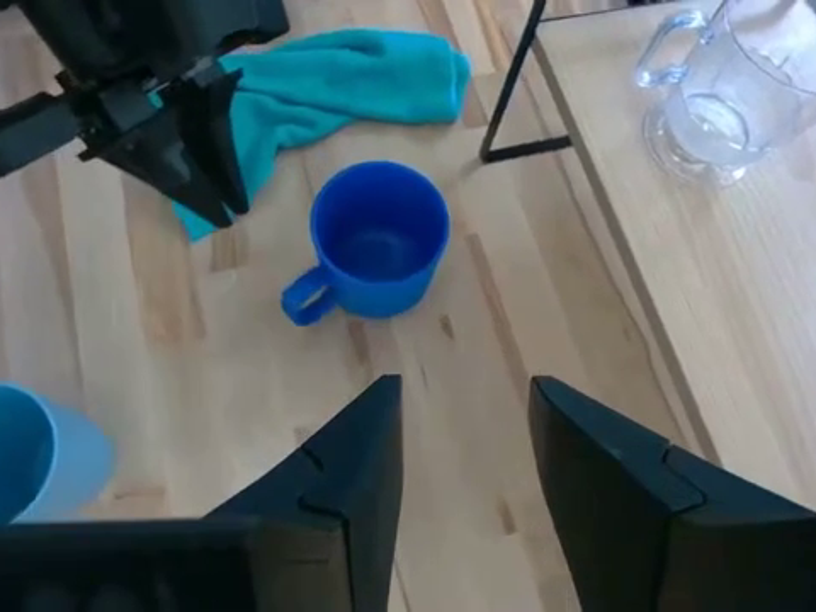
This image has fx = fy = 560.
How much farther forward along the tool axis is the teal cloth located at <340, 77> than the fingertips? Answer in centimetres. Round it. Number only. 39
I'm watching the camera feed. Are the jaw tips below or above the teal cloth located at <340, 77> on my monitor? below
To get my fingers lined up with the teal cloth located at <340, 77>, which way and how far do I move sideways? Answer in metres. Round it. left 0.08
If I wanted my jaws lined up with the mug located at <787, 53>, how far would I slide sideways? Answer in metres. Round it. right 0.18
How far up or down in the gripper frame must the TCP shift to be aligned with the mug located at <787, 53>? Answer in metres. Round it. up 0.08
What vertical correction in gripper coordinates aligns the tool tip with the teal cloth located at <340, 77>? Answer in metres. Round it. up 0.07
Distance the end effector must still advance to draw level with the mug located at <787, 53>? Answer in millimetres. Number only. 227
